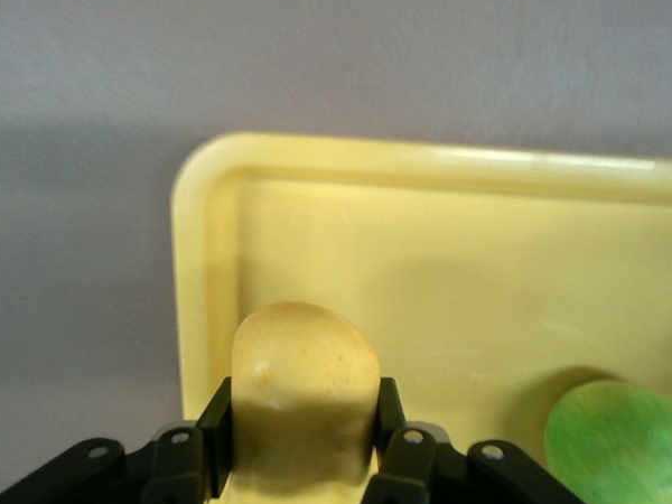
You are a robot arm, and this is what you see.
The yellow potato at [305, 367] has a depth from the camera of 0.125 m.
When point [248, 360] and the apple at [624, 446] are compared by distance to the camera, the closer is point [248, 360].
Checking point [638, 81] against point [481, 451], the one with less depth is point [481, 451].
